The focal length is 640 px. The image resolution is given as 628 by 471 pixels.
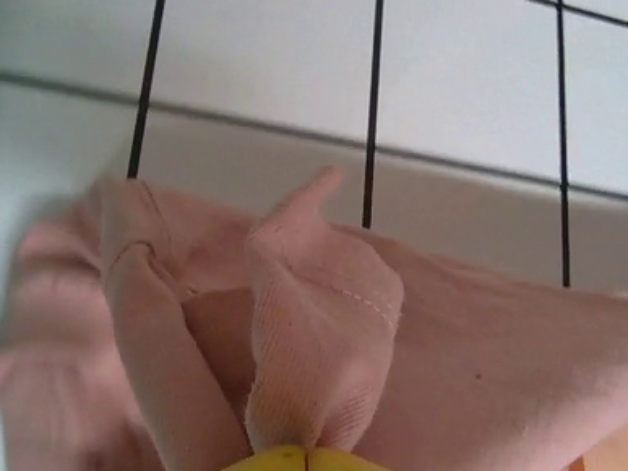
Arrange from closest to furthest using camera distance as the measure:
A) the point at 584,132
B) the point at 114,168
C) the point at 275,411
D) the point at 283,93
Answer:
the point at 275,411
the point at 114,168
the point at 283,93
the point at 584,132

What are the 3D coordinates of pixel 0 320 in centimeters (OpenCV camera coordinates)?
(-11.2, 3.0, 22.4)

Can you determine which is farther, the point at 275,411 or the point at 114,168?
the point at 114,168

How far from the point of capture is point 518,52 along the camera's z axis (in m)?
0.32

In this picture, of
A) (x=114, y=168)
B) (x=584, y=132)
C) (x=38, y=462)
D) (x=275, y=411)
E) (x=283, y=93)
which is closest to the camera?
(x=275, y=411)

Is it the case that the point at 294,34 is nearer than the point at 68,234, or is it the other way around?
the point at 68,234

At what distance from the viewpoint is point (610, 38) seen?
1.128 feet

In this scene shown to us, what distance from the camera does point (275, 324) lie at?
111 millimetres

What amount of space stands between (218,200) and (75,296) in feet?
0.22

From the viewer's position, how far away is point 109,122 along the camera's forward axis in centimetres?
25.5

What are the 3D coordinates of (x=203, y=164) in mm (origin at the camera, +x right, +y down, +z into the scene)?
(-45, -29, 262)

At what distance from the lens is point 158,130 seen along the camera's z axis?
26.0 centimetres

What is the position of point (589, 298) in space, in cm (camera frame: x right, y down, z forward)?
(12.0, 2.7, 28.3)

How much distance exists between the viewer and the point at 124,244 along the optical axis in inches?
8.56

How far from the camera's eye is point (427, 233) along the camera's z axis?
283 millimetres

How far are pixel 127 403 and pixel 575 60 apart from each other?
272 mm

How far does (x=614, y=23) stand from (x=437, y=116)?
0.13 meters

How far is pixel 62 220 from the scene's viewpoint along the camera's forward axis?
237mm

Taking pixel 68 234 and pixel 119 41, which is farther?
pixel 119 41

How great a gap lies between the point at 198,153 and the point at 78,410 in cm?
11.0

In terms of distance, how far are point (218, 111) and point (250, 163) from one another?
0.03m

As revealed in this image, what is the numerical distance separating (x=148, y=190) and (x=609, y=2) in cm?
26.8

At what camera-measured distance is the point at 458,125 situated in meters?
0.30
